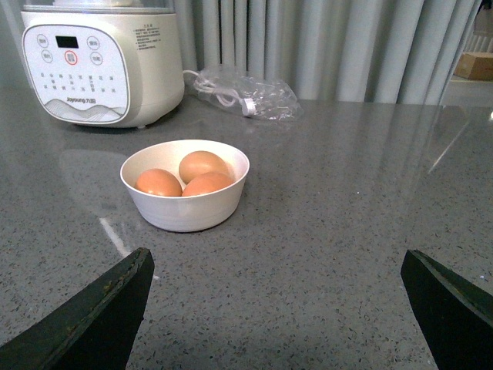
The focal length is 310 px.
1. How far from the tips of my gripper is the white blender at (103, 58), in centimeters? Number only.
41.5
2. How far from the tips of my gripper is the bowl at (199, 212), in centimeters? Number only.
16.1
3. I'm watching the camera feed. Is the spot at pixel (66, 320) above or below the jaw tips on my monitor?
below
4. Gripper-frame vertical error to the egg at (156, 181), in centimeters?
down 5.9
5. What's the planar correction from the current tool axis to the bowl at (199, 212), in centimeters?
left 4.8 and down 7.5
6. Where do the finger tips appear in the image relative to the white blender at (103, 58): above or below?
below
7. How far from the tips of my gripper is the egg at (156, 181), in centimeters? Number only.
19.1
